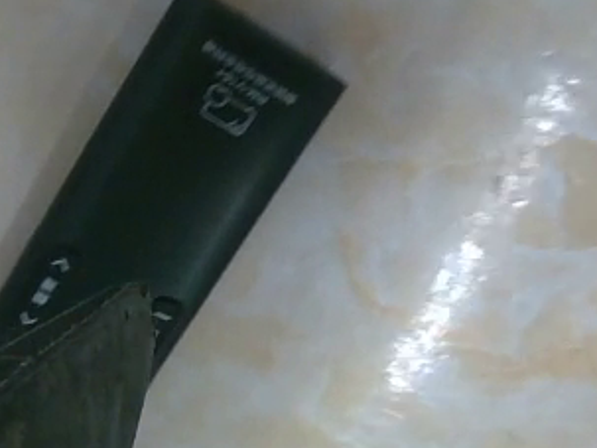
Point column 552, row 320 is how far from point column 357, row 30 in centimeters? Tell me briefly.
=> Estimated: 9.2 cm.
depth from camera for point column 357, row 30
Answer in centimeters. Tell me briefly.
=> It's about 18.7 cm away.
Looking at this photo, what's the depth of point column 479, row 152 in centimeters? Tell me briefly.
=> 20.0 cm or so.
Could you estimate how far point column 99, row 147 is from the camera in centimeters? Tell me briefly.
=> About 18.1 cm from the camera.
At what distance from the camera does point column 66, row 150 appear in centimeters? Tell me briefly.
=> Approximately 19.2 cm.
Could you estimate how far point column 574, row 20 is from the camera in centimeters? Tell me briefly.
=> Roughly 19.0 cm.
